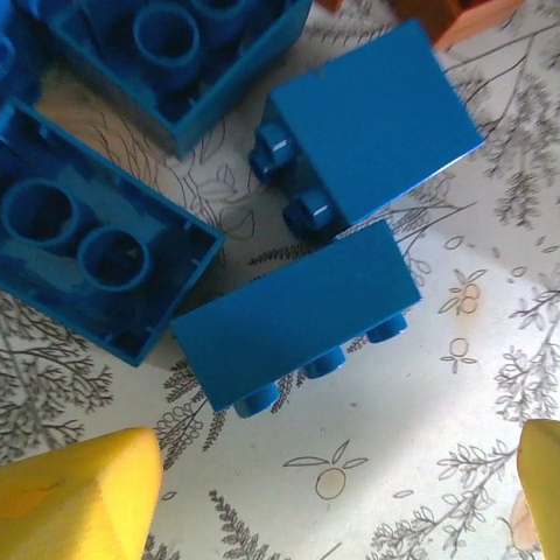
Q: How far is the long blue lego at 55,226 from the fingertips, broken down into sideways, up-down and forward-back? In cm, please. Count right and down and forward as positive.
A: (-6.0, -4.1, 2.1)
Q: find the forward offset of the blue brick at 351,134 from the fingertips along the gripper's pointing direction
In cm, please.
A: 2.8
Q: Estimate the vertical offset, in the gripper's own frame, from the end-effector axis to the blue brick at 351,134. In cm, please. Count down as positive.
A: -5.8
